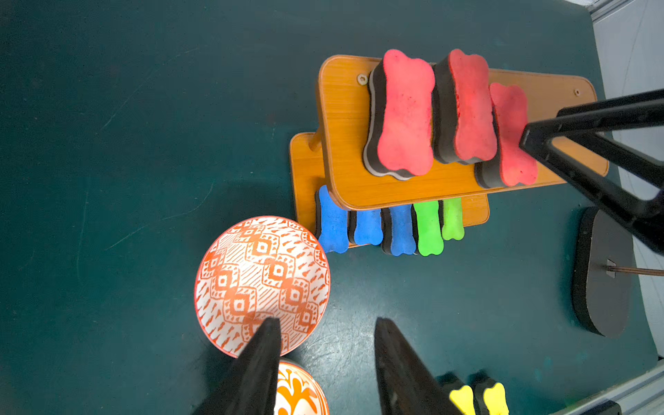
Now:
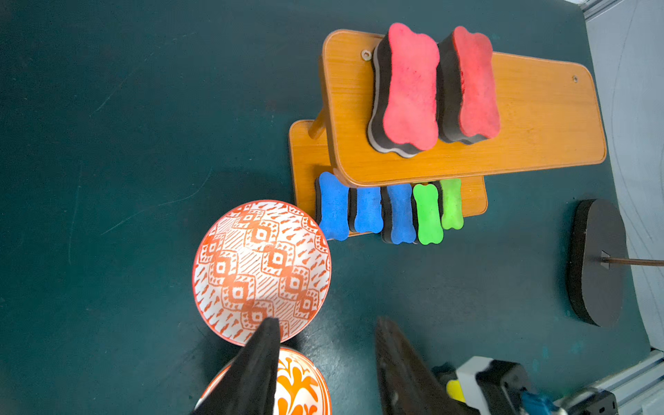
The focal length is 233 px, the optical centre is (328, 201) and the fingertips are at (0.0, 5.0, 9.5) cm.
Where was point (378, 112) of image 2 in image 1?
[373, 137]
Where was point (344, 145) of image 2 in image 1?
[339, 170]
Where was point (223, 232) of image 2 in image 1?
[225, 247]
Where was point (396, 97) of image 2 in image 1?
[390, 124]
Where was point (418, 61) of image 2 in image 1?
[413, 87]
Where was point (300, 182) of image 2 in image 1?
[300, 194]
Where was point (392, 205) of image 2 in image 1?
[392, 217]
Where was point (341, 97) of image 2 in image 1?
[337, 122]
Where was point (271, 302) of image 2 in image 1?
[272, 314]
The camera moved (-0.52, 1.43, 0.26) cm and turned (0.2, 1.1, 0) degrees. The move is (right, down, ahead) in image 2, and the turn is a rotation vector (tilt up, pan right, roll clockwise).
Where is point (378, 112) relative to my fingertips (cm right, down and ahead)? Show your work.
Match in image 1: (373, 137)
Lens distortion: small
Without the rotation = (373, 137) rotated by (-0.2, -1.1, 0) degrees = (368, 138)
Disparity in y = 138 − 112 = 26 px
Pixels from centre = 138 − 201 = -63 px
Depth = (focal length × move down − pixels from centre × move ahead) / disparity = (233 × 1.43 − (-63) × 0.26) / 26 = (333.19 − (-16.38)) / 26 = 349.57 / 26 = 13.4 cm
Right of the camera ≈ 2.9 cm
Down from the camera ≈ -4.8 cm
From the fingertips = (right, down, depth) − fingertips = (2.9, -4.8, 13.4) − (0.0, 5.0, 9.5) = (2.9, -9.8, 3.9) cm
Between the fingers? no
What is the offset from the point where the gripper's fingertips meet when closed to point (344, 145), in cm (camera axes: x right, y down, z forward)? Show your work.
Match in image 1: (339, 170)
Lens distortion: small
Without the rotation = (339, 170) rotated by (-0.2, -1.1, 0) degrees = (335, 171)
Disparity in y = 171 − 145 = 26 px
Pixels from centre = 171 − 201 = -30 px
Depth = (focal length × move down − pixels from centre × move ahead) / disparity = (233 × 1.43 − (-30) × 0.26) / 26 = (333.19 − (-7.8)) / 26 = 340.99 / 26 = 13.1 cm
Right of the camera ≈ 0.9 cm
Down from the camera ≈ -2.9 cm
From the fingertips = (right, down, depth) − fingertips = (0.9, -2.9, 13.1) − (0.0, 5.0, 9.5) = (0.9, -7.9, 3.6) cm
Between the fingers? no
